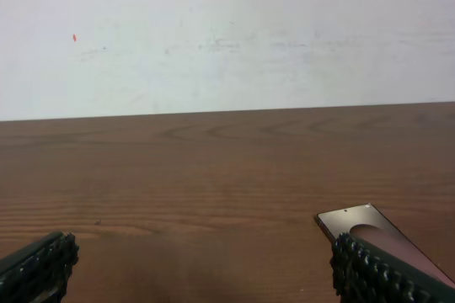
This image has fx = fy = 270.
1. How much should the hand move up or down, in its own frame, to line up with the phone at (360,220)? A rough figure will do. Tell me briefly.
It's 15 cm down.
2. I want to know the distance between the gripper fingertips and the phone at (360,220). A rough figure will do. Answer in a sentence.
The distance separating the phone at (360,220) from the fingertips is 30 cm.
